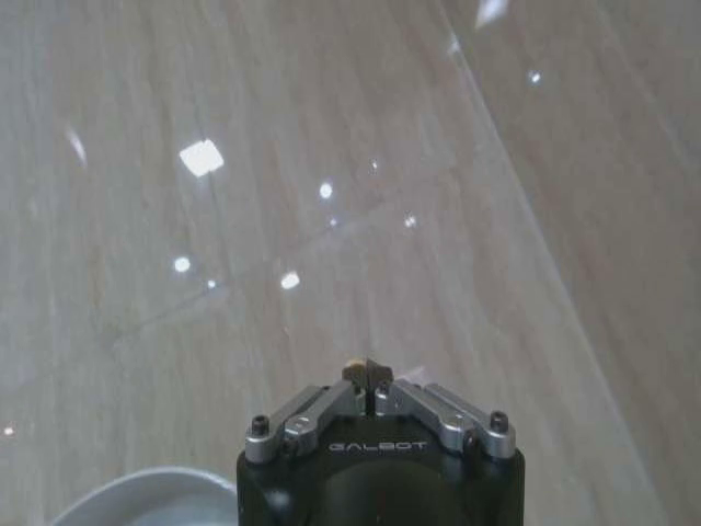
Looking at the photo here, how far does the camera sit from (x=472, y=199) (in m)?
0.45

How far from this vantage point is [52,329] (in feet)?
1.52

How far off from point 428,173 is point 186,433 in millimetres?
386

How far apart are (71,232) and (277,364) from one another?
329 millimetres

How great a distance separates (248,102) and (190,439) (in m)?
0.34

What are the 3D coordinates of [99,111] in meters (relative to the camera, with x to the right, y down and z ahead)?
(-0.378, -0.175, 0.524)

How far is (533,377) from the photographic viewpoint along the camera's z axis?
16.25 inches

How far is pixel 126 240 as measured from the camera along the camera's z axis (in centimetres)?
47.9

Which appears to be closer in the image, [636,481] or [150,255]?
[636,481]

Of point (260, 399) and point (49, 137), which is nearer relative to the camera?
point (260, 399)

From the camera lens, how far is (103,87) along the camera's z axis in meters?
0.53

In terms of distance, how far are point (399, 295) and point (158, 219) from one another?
0.33 meters

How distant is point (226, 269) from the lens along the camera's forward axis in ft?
1.51

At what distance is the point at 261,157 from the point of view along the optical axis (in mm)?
488

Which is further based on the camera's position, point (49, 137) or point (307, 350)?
point (49, 137)

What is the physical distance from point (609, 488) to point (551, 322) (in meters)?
0.15

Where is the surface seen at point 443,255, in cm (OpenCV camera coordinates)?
(11.2, -1.2, 44.3)

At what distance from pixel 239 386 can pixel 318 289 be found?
12.9 cm

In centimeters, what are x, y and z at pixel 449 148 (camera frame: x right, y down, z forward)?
(12.7, -11.9, 46.8)

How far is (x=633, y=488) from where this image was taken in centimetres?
38.7

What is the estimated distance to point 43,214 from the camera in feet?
1.64
